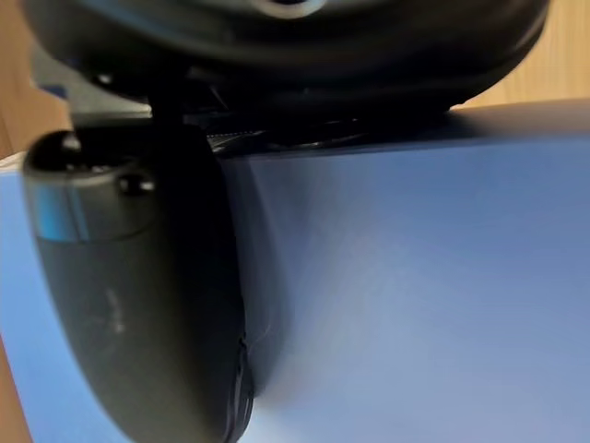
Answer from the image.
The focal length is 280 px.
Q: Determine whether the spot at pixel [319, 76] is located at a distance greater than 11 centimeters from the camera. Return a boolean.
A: False
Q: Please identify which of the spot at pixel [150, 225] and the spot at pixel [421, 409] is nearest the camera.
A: spot at pixel [150, 225]
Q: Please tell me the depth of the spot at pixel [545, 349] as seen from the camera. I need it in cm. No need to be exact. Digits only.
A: 6
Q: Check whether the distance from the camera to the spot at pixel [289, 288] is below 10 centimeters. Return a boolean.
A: True
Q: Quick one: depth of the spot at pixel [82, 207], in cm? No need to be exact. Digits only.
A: 5
